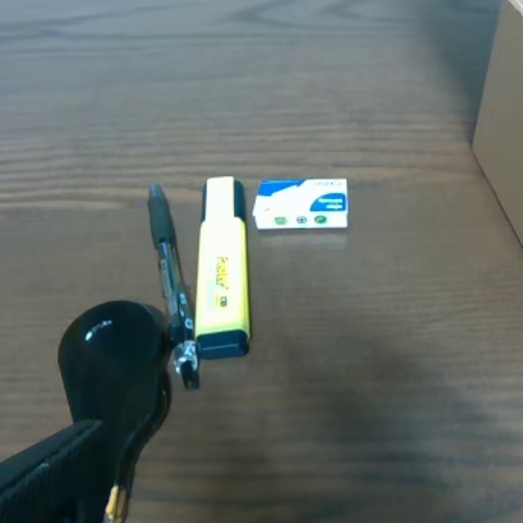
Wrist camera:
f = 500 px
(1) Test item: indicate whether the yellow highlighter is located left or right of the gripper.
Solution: left
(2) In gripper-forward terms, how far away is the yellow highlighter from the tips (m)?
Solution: 0.155
